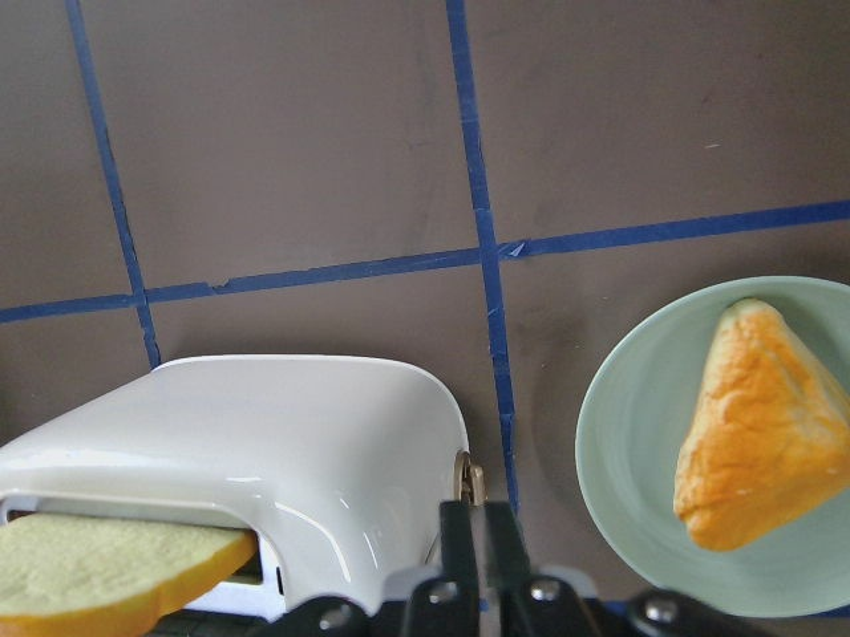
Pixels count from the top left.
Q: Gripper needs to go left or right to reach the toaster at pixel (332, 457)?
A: My answer: left.
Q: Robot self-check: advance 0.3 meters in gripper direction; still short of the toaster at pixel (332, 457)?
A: no
